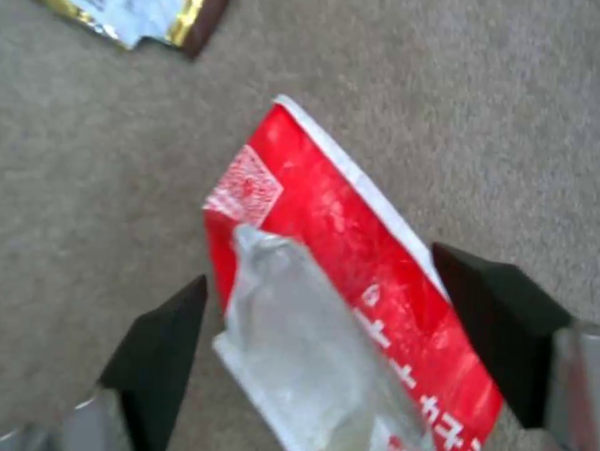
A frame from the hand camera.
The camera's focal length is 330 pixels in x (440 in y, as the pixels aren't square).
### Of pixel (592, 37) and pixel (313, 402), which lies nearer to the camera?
pixel (313, 402)

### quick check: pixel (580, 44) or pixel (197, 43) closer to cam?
pixel (197, 43)

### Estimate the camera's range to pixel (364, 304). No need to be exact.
roughly 14 cm

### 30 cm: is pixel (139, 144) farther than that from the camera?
no

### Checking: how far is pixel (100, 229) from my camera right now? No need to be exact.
roughly 15 cm

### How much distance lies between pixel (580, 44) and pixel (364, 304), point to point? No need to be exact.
roughly 20 cm

